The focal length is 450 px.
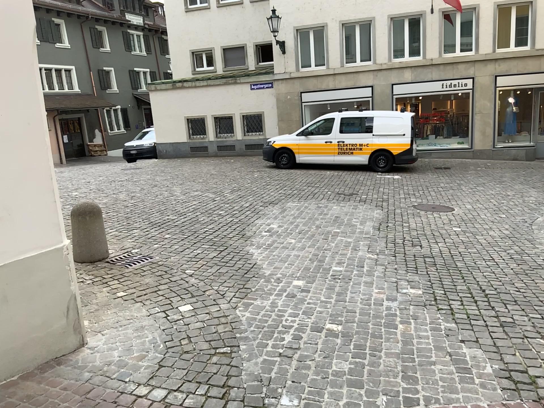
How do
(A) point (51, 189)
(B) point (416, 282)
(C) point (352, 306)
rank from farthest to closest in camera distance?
(B) point (416, 282), (C) point (352, 306), (A) point (51, 189)

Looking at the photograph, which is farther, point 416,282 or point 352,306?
point 416,282

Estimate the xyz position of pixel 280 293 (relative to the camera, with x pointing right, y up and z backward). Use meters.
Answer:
(0.12, -0.83, -4.20)

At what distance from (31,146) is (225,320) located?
190 centimetres

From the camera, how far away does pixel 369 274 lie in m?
4.73

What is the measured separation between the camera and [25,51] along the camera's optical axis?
2812 millimetres

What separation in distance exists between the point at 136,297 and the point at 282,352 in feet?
5.46

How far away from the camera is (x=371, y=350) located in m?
3.14

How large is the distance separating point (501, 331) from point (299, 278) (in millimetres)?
1877

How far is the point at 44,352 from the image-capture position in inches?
119

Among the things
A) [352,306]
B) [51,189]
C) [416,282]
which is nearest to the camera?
[51,189]

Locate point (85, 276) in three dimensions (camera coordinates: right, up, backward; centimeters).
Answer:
(-191, -76, -474)

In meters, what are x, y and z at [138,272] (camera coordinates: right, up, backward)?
(-1.38, -0.72, -4.83)

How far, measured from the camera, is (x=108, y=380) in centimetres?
281

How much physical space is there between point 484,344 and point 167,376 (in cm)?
220

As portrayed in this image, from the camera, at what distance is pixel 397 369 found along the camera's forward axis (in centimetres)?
288

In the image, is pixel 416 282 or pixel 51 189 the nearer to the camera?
pixel 51 189

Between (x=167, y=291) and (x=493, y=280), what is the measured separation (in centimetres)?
321

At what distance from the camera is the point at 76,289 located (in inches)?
126

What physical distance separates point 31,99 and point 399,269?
379 centimetres

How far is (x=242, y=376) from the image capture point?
2.84 m

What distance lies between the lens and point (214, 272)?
480 cm
